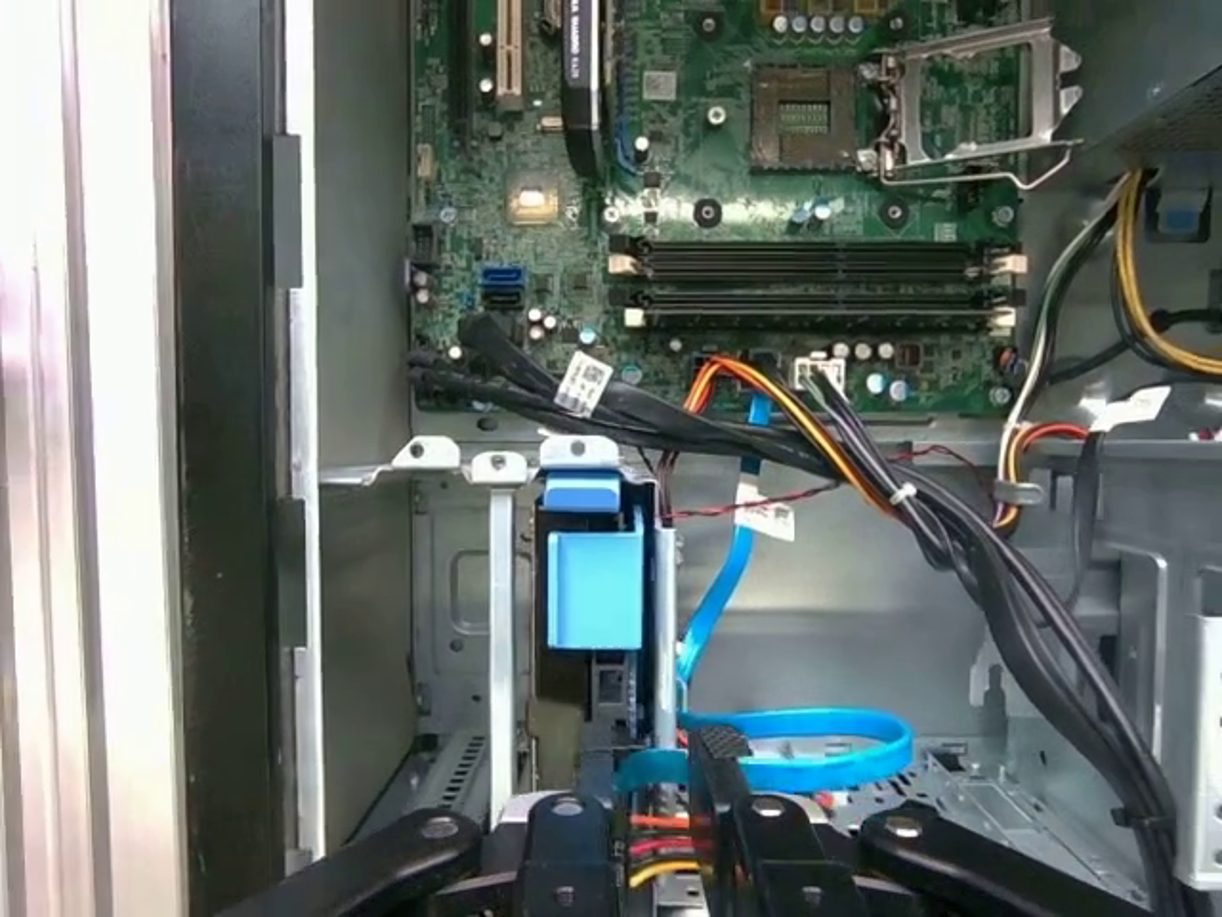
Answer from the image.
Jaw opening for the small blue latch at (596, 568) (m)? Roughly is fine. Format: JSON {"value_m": 0.02}
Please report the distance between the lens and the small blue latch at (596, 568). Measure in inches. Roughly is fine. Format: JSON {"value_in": 7}
